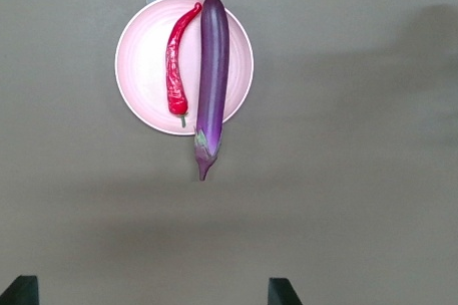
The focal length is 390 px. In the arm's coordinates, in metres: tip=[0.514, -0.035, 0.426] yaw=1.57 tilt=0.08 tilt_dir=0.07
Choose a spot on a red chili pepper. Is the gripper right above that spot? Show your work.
Red chili pepper: pixel (177, 101)
Going straight down, the gripper lands at: (171, 133)
Offset right in the picture: about 0.011 m
Offset up in the picture: about 0.049 m
Picture right, in the arm's axes = (cos(yaw), sin(yaw)) = (cos(1.57), sin(1.57)) = (0.001, 1.000)
Picture up, in the arm's axes = (-sin(yaw), cos(yaw)) = (-1.000, 0.001)
Move = offset right * picture right + offset up * picture up = 0.011 * (0.001, 1.000) + 0.049 * (-1.000, 0.001) = (-0.049, 0.011) m
Target = tip + move = (0.514, -0.035) + (-0.049, 0.011) = (0.465, -0.024) m
Length of the move = sqrt((-0.049)^2 + 0.011^2) = 0.050 m
Lined up (within 0.02 m)? 0.050 >= 0.02, so no
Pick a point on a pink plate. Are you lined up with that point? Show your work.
Pink plate: pixel (141, 46)
Going straight down, the gripper lands at: (171, 133)
Offset right in the picture: about -0.040 m
Offset up in the picture: about 0.128 m
Picture right, in the arm's axes = (cos(yaw), sin(yaw)) = (cos(1.57), sin(1.57)) = (0.001, 1.000)
Picture up, in the arm's axes = (-sin(yaw), cos(yaw)) = (-1.000, 0.001)
Move = offset right * picture right + offset up * picture up = -0.040 * (0.001, 1.000) + 0.128 * (-1.000, 0.001) = (-0.128, -0.040) m
Target = tip + move = (0.514, -0.035) + (-0.128, -0.040) = (0.386, -0.075) m
Length of the move = sqrt((-0.128)^2 + (-0.040)^2) = 0.134 m
Lined up (within 0.02 m)? 0.134 >= 0.02, so no
